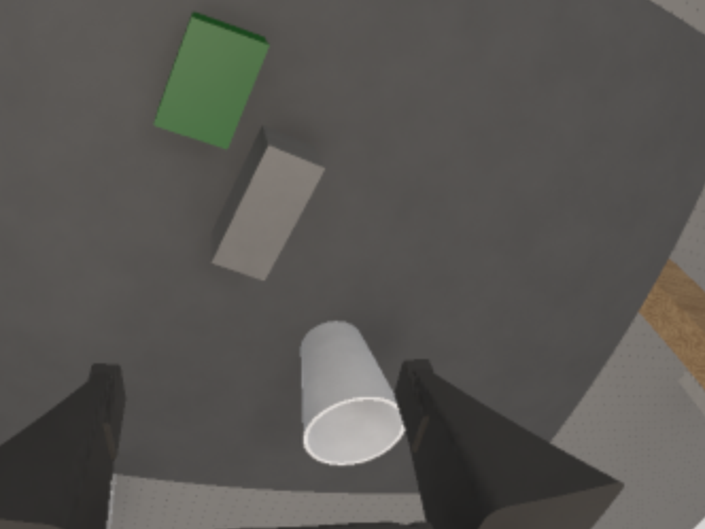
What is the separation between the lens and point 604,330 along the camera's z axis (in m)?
0.604

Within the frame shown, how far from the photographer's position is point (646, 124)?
0.470m

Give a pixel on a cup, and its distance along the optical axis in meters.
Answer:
[342, 381], 0.427 meters

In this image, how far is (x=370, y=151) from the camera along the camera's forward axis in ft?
1.384

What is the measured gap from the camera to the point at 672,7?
1412 mm

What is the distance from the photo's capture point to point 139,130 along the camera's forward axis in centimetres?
37.0

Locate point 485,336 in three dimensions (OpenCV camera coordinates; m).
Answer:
(0.135, 0.072, 0.559)

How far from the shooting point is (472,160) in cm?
44.7

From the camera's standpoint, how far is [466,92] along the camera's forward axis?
0.413 m

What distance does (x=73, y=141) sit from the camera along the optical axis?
0.360 m

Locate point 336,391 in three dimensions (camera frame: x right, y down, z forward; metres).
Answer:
(-0.010, 0.096, 0.419)

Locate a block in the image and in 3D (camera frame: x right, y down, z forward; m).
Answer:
(211, 79), at (-0.086, -0.116, 0.331)
